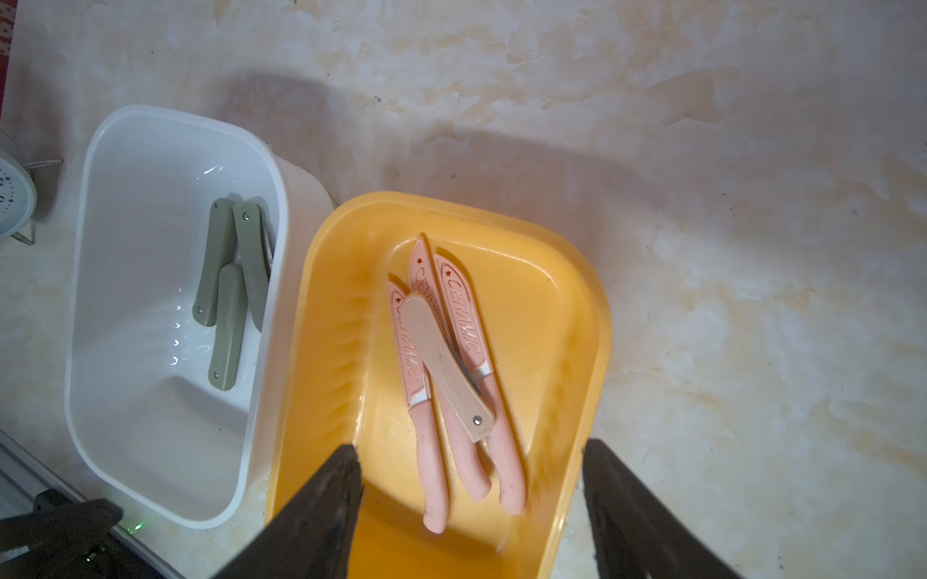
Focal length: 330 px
**Question:** How far is the yellow storage box at x=547, y=321 displaced sideways from the gripper fingers?
**Answer:** Estimate: 5.4 centimeters to the right.

**Question:** How far is the pale beige folding knife at x=447, y=366 displaced sideways from the gripper fingers?
**Answer:** Estimate: 1.3 centimeters to the left.

**Question:** How far is the white storage box at x=149, y=199 displaced sideways from the gripper fingers?
**Answer:** Estimate: 24.7 centimeters to the left.

**Question:** Advance the TCP 12 centimeters along its approach direction: would it remain short of the white storage box at x=149, y=199? Return a boolean.
**Answer:** True

**Question:** Going 20 centimeters along the direction the fingers point: short of the pale beige folding knife at x=447, y=366 still? Return a boolean.
**Answer:** False

**Question:** What's the approach distance from the fingertips to the yellow storage box at x=547, y=321?
**Answer:** 12.2 centimeters from the fingertips.

